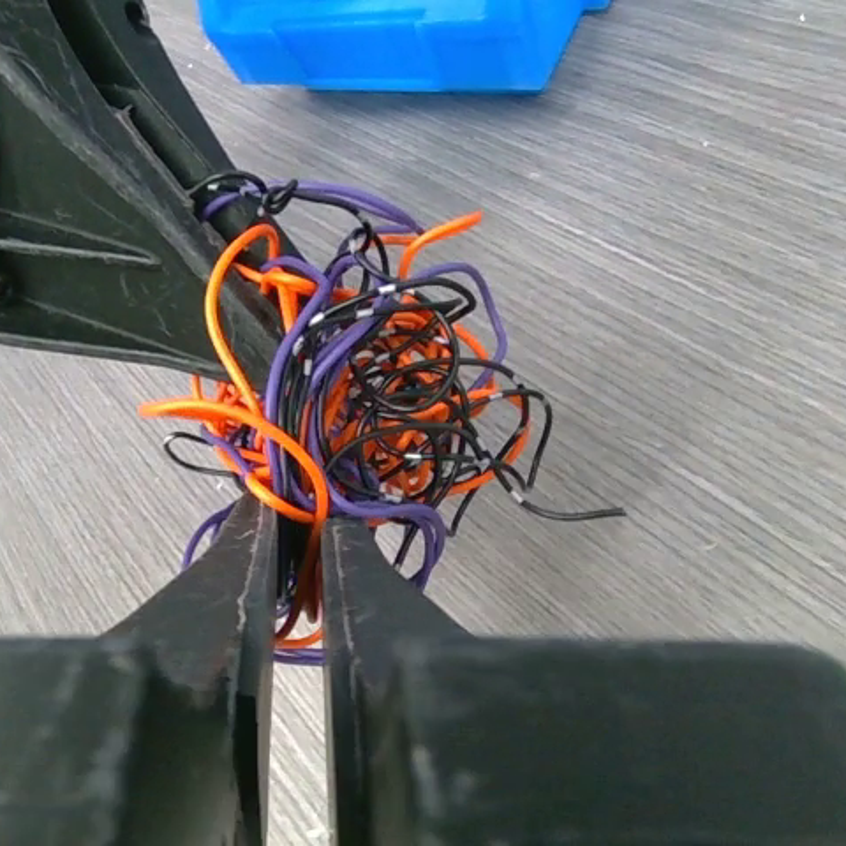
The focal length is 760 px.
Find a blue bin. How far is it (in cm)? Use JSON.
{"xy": [330, 44], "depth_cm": 30.5}
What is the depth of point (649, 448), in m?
0.228
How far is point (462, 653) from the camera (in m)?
0.034
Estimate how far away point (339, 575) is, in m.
0.100
